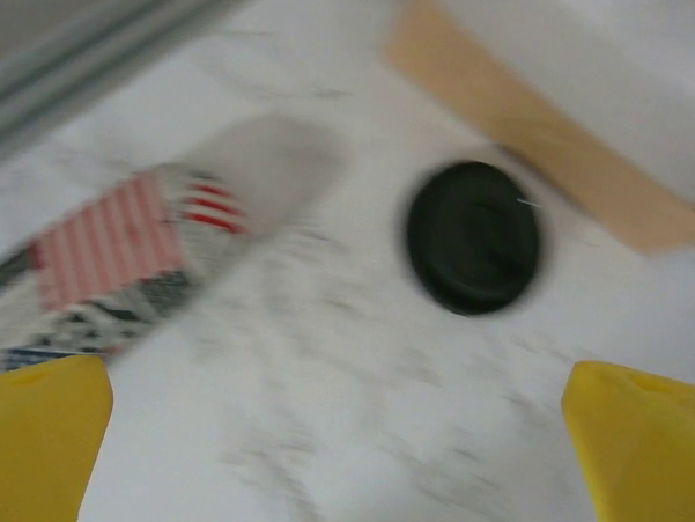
If columns are counted from the image's right edge, is the red-striped patterned pouch's column number minus the black disc's positive or negative?

positive

To push the black disc off the farther of the photo's left and right edges, which side of it do I poke, right or left?

right

Suppose a robot must pull the red-striped patterned pouch, not push it, so it lines up with the image centre. Which side of the red-striped patterned pouch should the gripper hold, left or right?

right

